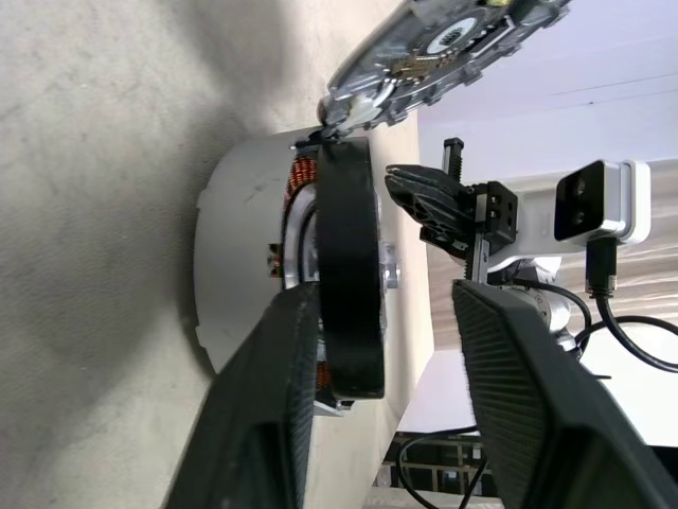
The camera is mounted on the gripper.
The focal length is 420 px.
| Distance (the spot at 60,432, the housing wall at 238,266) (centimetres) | 5.1 |
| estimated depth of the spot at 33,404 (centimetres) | 7.7 |
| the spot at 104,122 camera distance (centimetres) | 9.4 |
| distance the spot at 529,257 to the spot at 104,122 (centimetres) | 25.5 |
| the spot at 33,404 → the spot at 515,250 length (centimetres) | 26.7 |
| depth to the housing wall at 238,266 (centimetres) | 11.0 |
